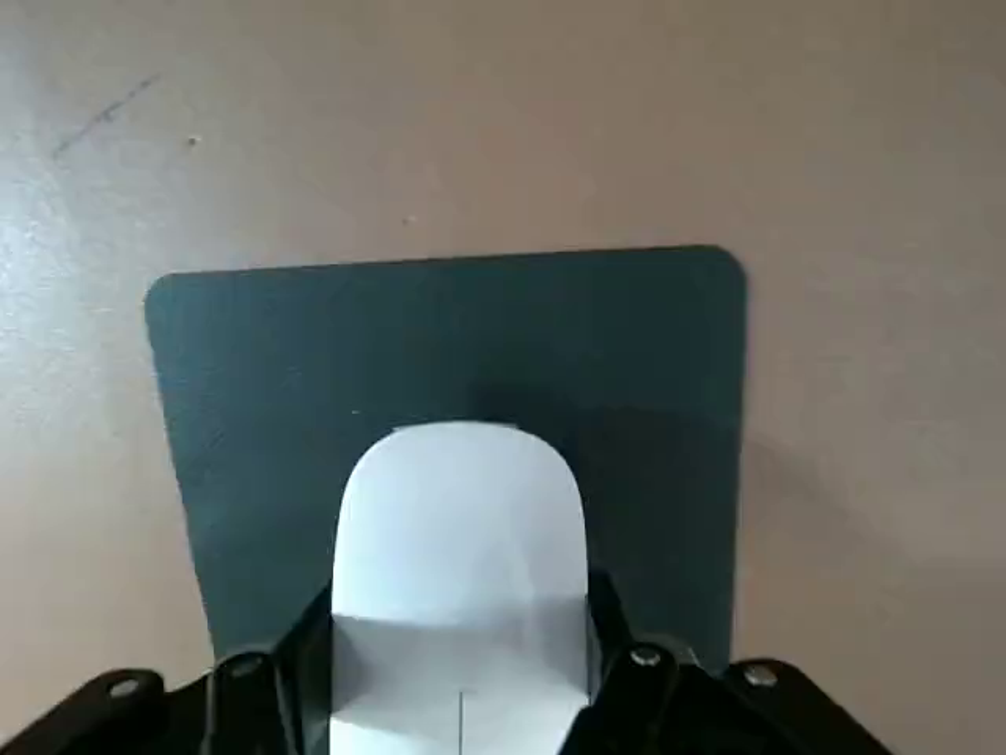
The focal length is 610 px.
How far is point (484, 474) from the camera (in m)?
0.135
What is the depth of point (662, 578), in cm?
17.2
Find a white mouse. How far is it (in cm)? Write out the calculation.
Position in the image: (459, 570)
Endpoints: (332, 588), (585, 588)
Size in pixels = 585 − 332 = 253 px
Physical size ≈ 5.5 cm
Distance = focal length × physical size / size in pixels = 610 × 5.5 / 253 = 13.3 cm
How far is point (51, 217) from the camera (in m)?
0.165
